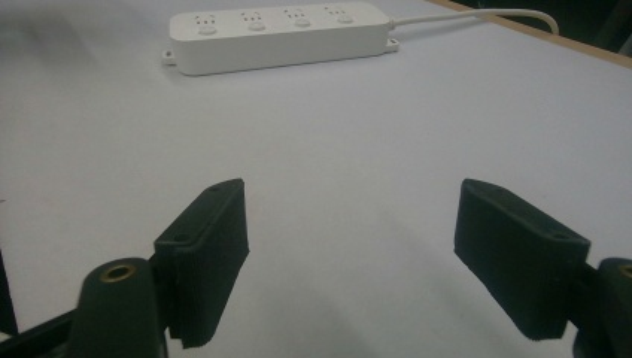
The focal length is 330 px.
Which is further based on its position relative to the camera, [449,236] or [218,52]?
[218,52]

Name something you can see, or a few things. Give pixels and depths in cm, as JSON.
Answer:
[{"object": "strip", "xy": [279, 35], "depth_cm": 28.1}]

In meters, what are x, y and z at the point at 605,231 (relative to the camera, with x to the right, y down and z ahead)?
(0.158, 0.029, 0.175)

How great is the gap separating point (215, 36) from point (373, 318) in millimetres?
245

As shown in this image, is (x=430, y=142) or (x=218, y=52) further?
(x=218, y=52)

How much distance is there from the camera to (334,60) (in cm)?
31.2

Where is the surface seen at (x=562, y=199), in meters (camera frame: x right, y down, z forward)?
(0.148, 0.012, 0.192)

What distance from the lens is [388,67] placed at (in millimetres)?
306

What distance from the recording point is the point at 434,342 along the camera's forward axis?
0.433 feet

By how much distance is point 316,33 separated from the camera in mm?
289

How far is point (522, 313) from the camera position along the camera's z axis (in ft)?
0.243

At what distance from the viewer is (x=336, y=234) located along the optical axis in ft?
0.554

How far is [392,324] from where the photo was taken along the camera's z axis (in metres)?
0.137

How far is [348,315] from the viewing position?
0.456 ft

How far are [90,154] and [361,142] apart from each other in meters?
0.176

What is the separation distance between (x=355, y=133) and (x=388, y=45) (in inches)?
5.68

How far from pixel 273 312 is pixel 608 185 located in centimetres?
21.8

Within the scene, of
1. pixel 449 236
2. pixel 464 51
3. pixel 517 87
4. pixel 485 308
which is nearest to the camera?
pixel 485 308
